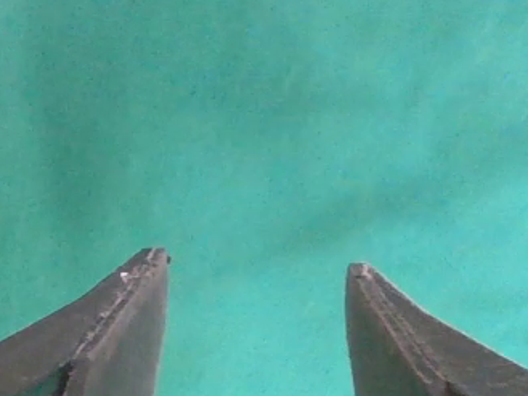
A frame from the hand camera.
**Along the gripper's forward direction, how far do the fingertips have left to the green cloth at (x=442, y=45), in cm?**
16.1cm

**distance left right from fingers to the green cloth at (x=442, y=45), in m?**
0.084m to the right

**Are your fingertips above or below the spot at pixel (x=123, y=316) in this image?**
above

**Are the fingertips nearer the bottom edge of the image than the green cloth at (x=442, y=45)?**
yes

